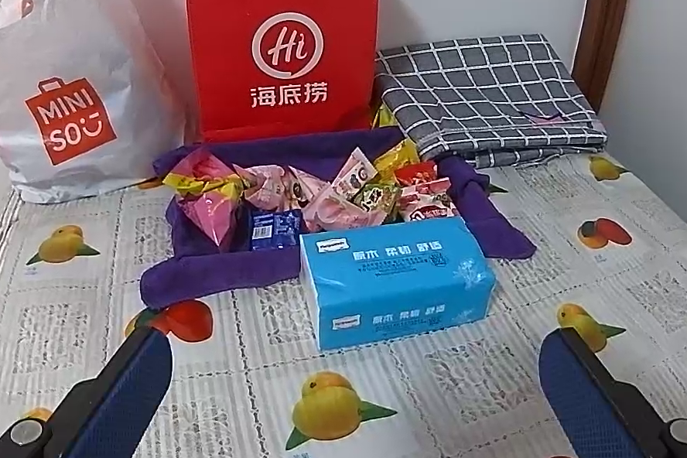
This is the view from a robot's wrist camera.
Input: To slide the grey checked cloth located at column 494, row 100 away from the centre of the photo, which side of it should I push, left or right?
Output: Left.
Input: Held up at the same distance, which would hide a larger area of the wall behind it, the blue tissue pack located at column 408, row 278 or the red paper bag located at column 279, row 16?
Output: The red paper bag.
